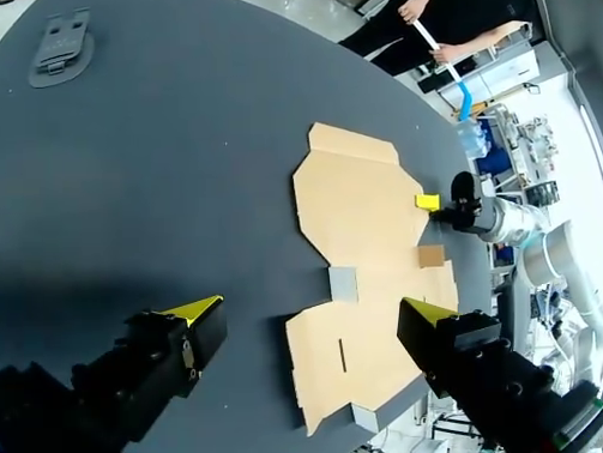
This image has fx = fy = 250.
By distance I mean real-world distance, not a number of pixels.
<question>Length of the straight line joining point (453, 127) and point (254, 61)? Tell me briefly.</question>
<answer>I get 74.3 cm.</answer>
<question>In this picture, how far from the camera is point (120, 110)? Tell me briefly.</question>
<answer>It's roughly 17.1 cm from the lens.</answer>
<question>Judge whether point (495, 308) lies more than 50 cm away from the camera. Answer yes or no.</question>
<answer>Yes</answer>
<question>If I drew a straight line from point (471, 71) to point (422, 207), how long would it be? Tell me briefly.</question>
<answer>The distance is about 386.9 cm.</answer>
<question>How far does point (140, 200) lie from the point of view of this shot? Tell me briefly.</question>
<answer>Approximately 17.6 cm.</answer>
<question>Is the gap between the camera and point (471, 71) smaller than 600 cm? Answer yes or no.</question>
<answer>Yes</answer>
